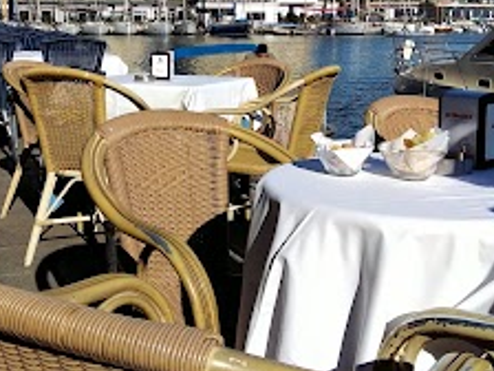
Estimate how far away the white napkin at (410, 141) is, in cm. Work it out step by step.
Opposite edges: (380, 144), (449, 143)
True span ≈ 18.1 cm
Span in the image = √((449 - 380)² + (144 - 143)²) = 69 px
Focal length ≈ 690 px
Depth = focal length · true span / span in the image = 690 · 18.1 / 69 = 181.0 cm
